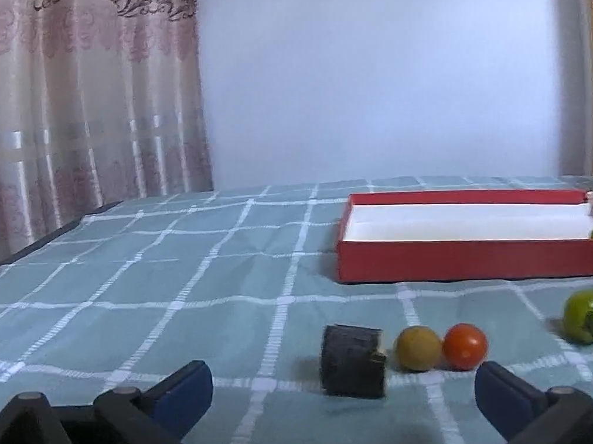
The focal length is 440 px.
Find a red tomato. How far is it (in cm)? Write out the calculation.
Position in the image: (466, 343)
Opposite edges: (448, 362), (480, 330)
Size in the image = √((480 − 448)² + (362 − 330)²) = 45 px
Real size ≈ 2.4 cm
Distance = focal length × real size ÷ size in the image = 440 × 2.4 ÷ 45 = 23.5 cm
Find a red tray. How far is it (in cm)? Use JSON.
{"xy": [485, 245], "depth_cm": 32.2}
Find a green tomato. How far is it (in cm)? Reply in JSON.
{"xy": [589, 313], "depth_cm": 22.9}
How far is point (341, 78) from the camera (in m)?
1.20
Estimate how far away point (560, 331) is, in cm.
25.3
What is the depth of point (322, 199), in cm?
63.1
